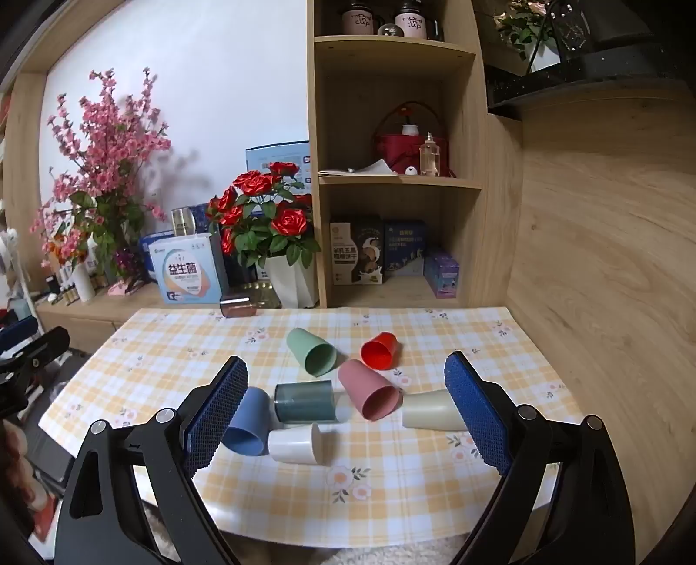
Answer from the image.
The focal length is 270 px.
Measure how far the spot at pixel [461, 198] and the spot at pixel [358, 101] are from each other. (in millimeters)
Around 499 millimeters, point to point.
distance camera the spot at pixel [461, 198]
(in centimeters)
Approximately 73.0 centimeters.
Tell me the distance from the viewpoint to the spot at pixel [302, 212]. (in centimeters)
Roughly 61.5 centimeters.
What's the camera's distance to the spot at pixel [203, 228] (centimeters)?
Around 85.9 centimeters.
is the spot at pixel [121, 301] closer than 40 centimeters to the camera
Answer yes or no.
no
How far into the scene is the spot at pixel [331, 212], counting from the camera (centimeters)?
It's 97.8 centimeters away.
